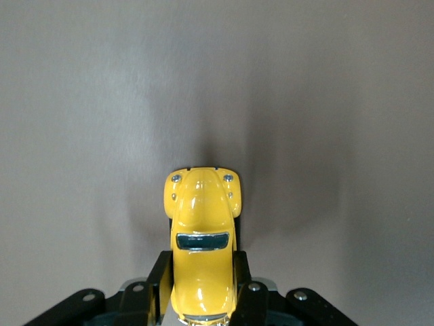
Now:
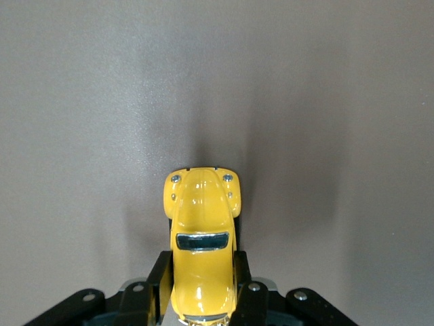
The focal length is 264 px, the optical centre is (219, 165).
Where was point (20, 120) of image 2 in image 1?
[35, 256]
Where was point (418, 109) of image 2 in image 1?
[403, 226]
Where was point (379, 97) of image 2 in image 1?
[366, 218]
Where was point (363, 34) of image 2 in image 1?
[348, 164]
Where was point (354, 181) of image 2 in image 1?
[344, 292]
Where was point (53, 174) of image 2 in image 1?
hidden
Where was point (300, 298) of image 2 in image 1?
on the gripper
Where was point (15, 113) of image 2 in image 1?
[30, 250]
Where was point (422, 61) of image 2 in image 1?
[405, 184]
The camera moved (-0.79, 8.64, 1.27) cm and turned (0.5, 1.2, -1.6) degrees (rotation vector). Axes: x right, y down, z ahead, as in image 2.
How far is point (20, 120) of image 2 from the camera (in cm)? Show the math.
Same point in image 1: (35, 256)
Lens distortion: small
Corrected for the turn = (35, 256) rotated by (-0.5, -1.2, 1.6) degrees = (24, 255)
Disparity in y = 255 − 120 = 135 px
Pixels from centre = 255 − 165 = 90 px
Depth = (focal length × move down − pixels from centre × move ahead) / disparity = (264 × 8.64 − 90 × 1.27) / 135 = (2280.96 − 114.3) / 135 = 2166.66 / 135 = 16.0 cm
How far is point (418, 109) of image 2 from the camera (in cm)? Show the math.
Same point in image 1: (403, 226)
Lens distortion: small
Corrected for the turn = (403, 226) rotated by (-0.5, -1.2, 1.6) degrees = (394, 233)
Disparity in y = 233 − 109 = 124 px
Pixels from centre = 233 − 165 = 68 px
Depth = (focal length × move down − pixels from centre × move ahead) / disparity = (264 × 8.64 − 68 × 1.27) / 124 = (2280.96 − 86.36) / 124 = 2194.6 / 124 = 17.7 cm
